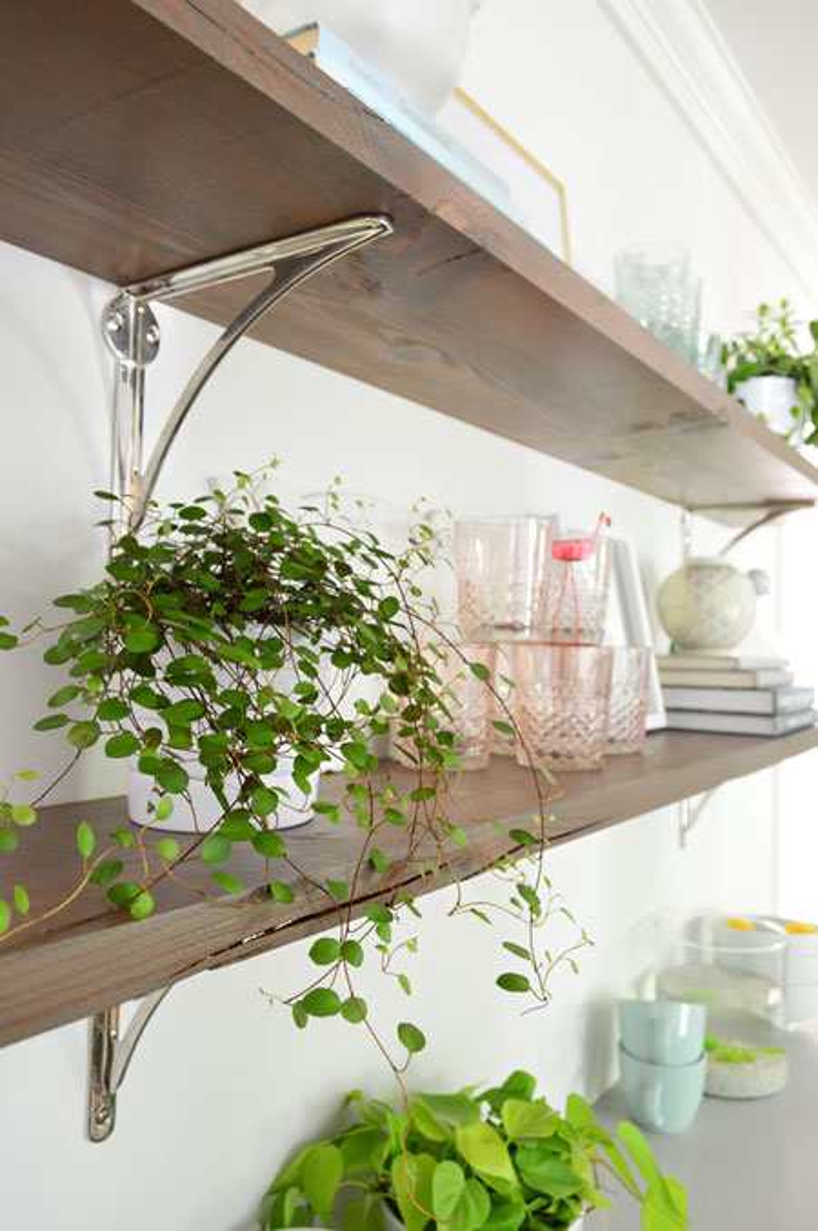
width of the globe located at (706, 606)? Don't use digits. One hundred fourteen millimetres.
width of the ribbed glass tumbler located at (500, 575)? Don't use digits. Seventy-six millimetres.
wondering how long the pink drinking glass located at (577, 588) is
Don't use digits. One hundred nineteen millimetres.
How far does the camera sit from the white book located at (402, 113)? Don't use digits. Nine hundred millimetres.
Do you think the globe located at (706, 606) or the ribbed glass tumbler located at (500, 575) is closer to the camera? The ribbed glass tumbler.
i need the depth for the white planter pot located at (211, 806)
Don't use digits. Eight hundred thirty-four millimetres.
